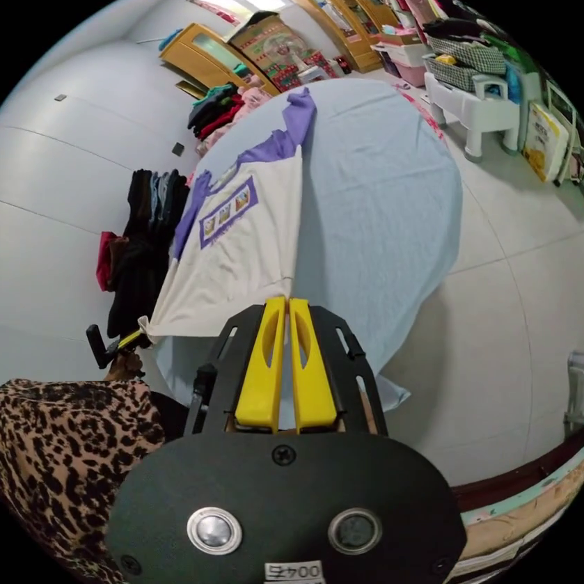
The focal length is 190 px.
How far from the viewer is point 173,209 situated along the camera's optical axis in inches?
42.05

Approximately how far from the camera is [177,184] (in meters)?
1.068

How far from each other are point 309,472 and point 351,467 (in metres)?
0.012

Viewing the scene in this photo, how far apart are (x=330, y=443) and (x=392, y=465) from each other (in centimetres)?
2.0

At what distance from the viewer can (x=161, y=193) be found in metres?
1.012

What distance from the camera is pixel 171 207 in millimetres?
1054

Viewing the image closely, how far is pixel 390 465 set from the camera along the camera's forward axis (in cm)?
3.6

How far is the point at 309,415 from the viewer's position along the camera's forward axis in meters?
0.058

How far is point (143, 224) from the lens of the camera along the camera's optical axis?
0.994 metres

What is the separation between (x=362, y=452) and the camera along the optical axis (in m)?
0.041

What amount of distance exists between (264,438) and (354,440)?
1.04 inches

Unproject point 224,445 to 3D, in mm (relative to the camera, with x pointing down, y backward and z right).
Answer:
(43, -42, -19)

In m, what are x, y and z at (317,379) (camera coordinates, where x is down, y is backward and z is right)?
(0.034, -0.070, 0.010)

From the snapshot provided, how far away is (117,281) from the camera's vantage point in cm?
88.8

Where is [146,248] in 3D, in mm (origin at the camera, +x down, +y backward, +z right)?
(-292, -1000, -908)
